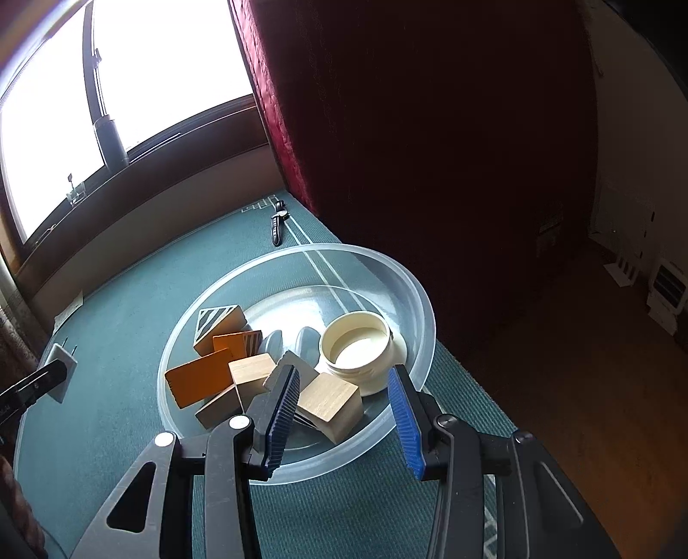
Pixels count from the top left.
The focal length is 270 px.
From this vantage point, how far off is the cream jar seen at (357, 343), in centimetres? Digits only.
18.9
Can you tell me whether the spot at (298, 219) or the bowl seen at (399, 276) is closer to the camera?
bowl seen at (399, 276)
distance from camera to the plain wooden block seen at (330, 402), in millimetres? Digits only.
139
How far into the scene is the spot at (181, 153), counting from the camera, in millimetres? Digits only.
480
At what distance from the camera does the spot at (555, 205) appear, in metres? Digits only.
0.739
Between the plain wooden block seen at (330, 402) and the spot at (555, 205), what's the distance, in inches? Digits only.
43.6
